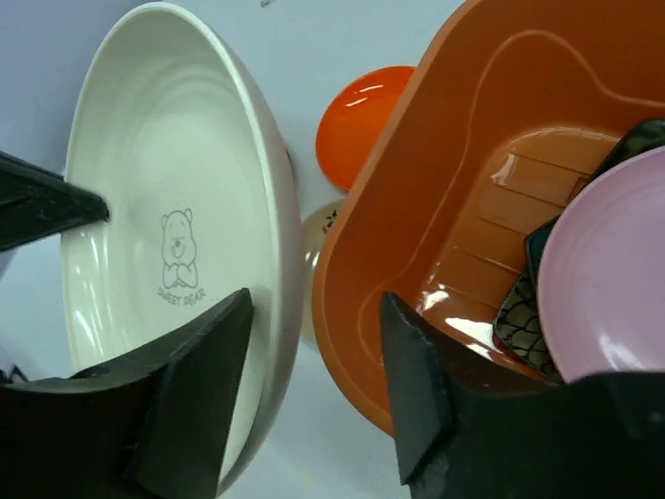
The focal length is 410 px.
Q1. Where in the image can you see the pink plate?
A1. (613,260)

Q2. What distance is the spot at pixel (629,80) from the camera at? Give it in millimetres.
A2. 269 mm.

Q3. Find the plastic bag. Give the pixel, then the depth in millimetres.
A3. There isn't a plastic bag in this view.

